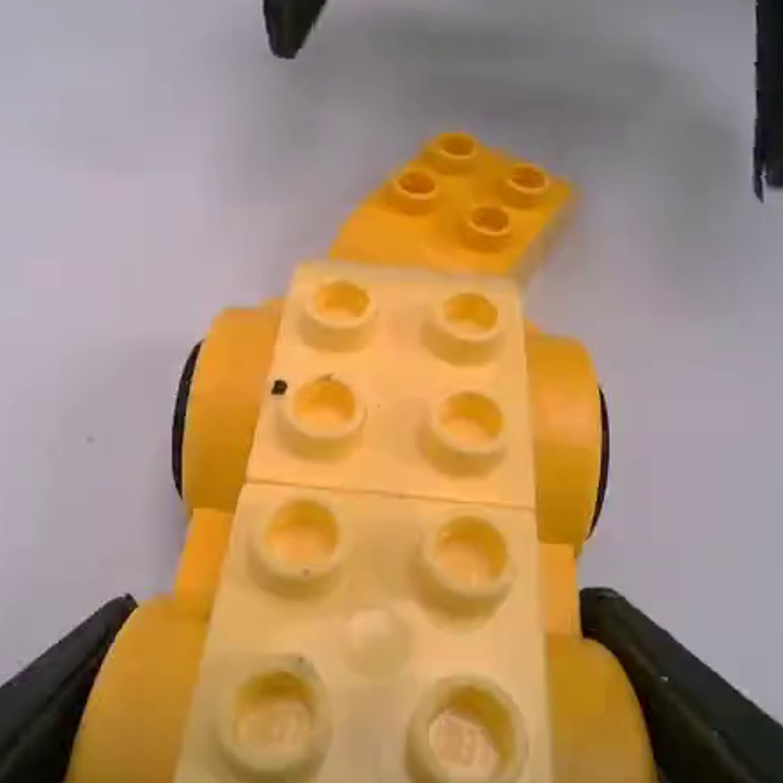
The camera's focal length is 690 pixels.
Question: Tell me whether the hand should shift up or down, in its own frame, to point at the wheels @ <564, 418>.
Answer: up

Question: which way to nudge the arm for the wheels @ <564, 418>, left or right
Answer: right

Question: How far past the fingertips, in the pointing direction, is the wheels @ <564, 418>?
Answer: 0.007 metres

